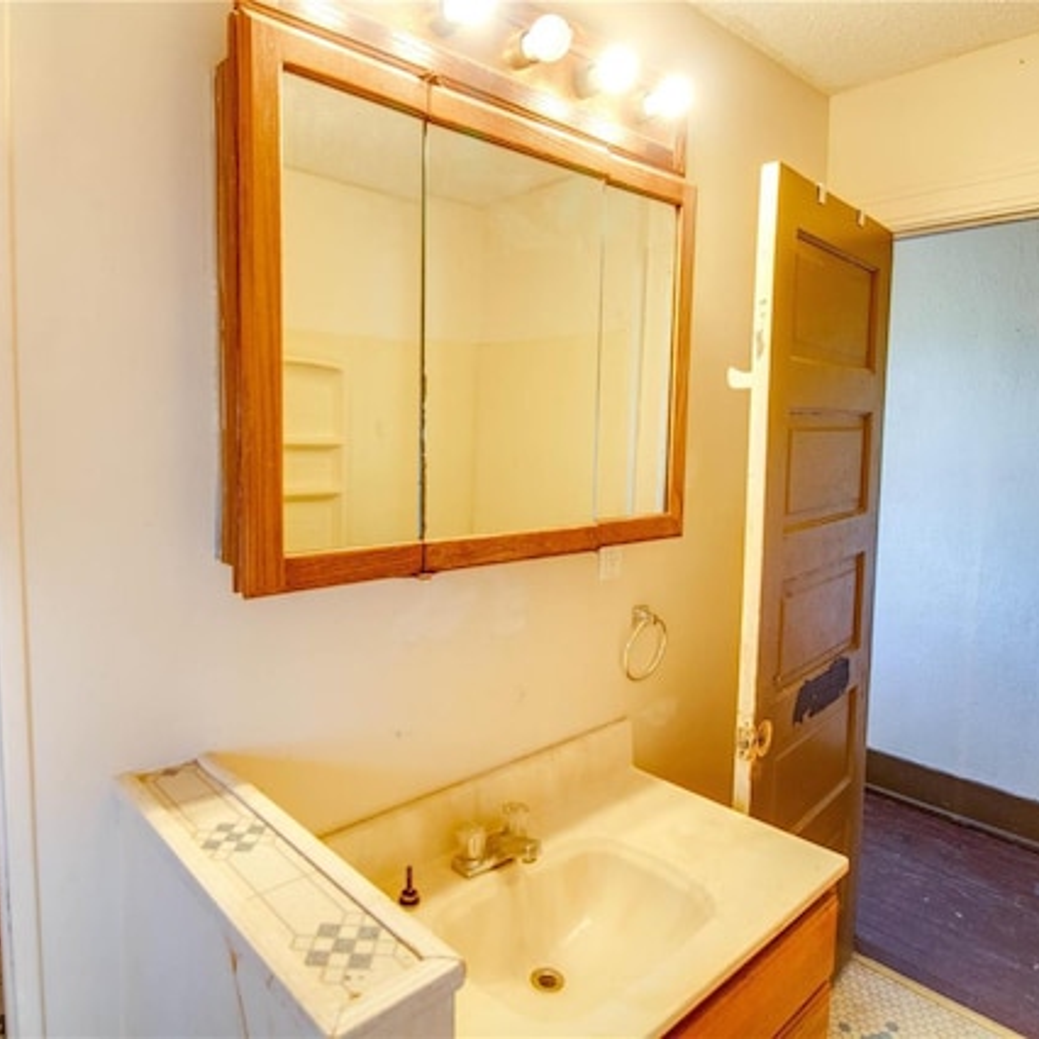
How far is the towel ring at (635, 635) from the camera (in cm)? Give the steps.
Edge pixels: (649, 606), (631, 682)
Physical size ≈ 16.7 cm
Size in the image = √((649 - 631)² + (682 - 606)²) = 78 px
Focal length ≈ 770 px
Depth = focal length × physical size / size in the image = 770 × 16.7 / 78 = 164.9 cm
